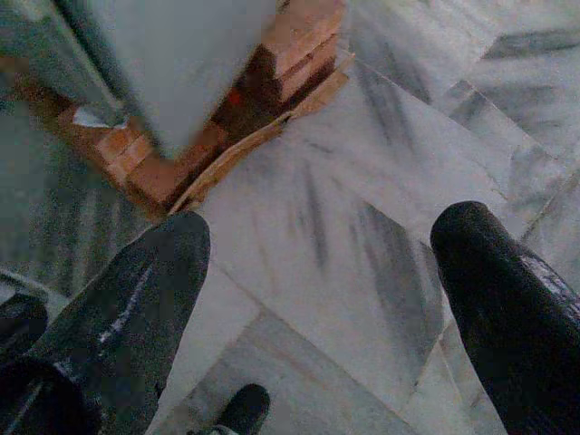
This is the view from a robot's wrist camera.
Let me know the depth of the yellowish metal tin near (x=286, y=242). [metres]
no yellowish metal tin in this image
